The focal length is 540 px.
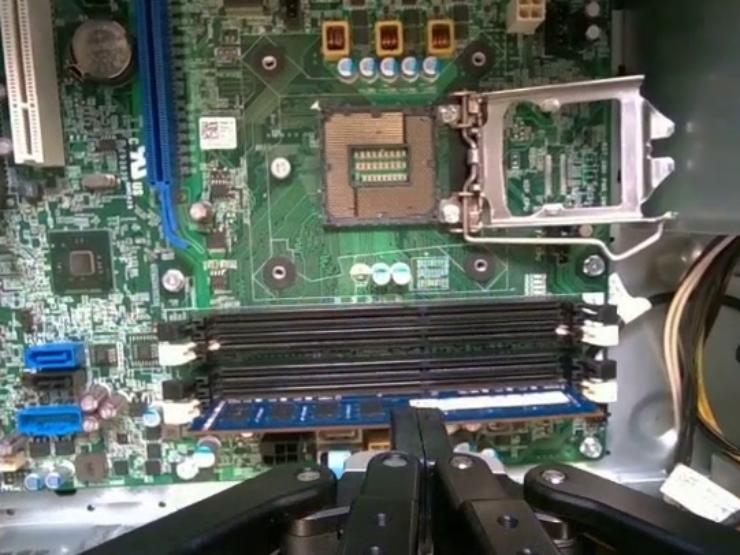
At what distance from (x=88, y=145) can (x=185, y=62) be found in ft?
0.150

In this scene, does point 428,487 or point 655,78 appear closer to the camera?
point 428,487

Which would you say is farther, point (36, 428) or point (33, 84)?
point (36, 428)

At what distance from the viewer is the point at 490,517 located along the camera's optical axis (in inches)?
3.62

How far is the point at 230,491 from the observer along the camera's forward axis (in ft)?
0.348

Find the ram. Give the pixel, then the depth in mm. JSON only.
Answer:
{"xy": [308, 413], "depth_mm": 183}

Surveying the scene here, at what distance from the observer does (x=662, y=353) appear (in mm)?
218

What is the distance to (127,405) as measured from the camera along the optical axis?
0.202m

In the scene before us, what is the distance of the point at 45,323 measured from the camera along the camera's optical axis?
0.199 meters

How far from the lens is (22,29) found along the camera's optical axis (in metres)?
0.173

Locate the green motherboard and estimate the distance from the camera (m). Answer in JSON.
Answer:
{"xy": [268, 244], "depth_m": 0.198}

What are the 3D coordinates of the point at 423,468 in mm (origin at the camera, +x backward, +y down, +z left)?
(-122, 43, -12)

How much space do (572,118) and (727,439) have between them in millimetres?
136

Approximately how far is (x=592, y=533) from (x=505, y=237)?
119mm

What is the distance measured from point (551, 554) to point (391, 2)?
17.8cm

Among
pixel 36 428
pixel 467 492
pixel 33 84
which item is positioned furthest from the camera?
pixel 36 428

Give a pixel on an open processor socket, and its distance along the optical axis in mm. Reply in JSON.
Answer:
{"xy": [382, 163], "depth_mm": 195}

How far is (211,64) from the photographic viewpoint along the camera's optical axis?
0.190 metres

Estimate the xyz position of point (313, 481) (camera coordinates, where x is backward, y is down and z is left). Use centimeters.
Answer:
(-10.9, 4.1, 1.1)

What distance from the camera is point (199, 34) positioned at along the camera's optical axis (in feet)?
0.620
